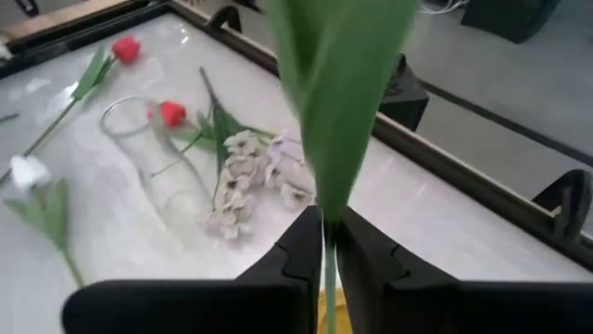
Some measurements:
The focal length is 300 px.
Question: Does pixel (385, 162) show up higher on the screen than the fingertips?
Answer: Yes.

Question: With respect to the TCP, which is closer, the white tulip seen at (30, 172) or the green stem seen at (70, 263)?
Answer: The green stem.

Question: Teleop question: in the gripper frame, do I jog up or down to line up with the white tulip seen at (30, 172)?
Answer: Down.

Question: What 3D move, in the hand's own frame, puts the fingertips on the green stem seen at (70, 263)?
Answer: Left: 0.246 m, down: 0.141 m, forward: 0.154 m.

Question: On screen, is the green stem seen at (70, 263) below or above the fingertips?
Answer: Below.

